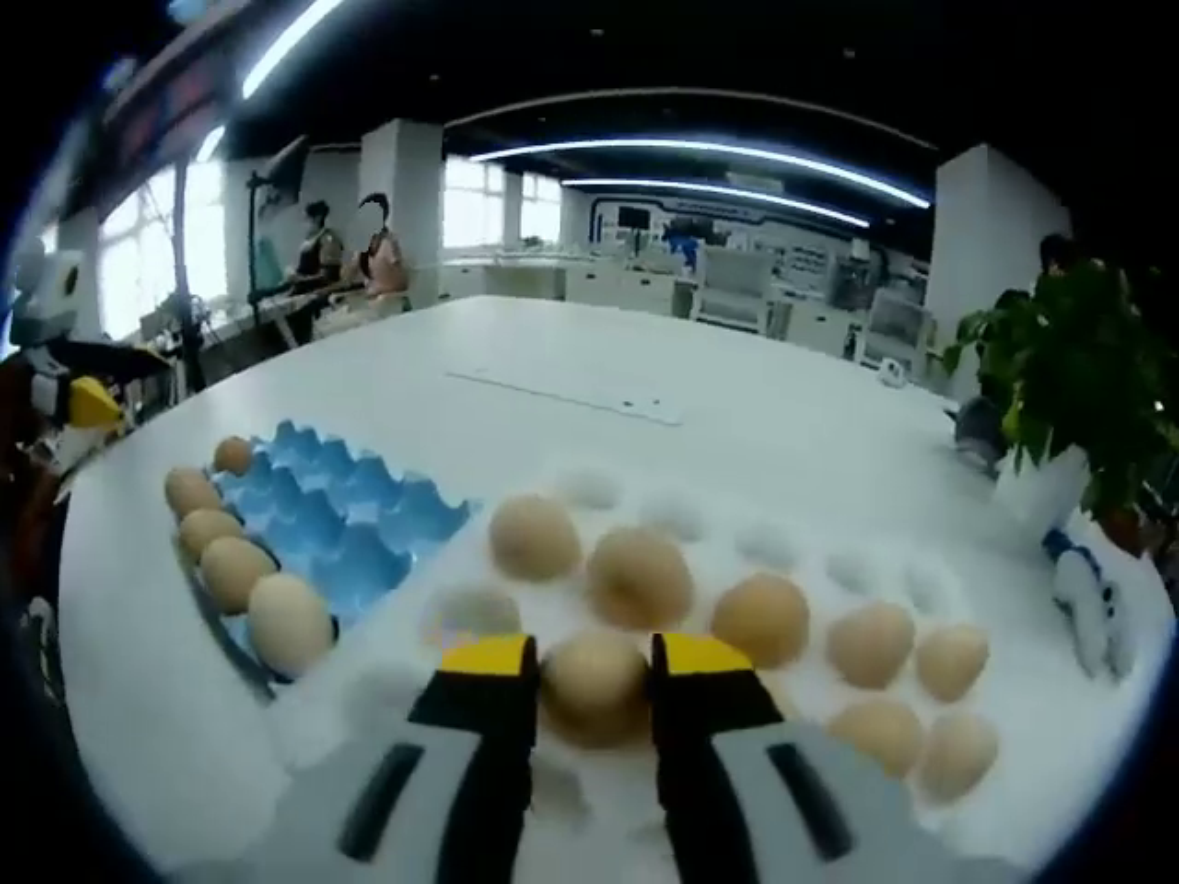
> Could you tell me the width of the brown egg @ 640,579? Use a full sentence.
The width across the brown egg @ 640,579 works out to 41 mm.
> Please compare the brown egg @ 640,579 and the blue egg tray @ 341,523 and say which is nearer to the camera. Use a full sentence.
In this photo, of the brown egg @ 640,579 and the blue egg tray @ 341,523, the one closer to the camera is the brown egg.
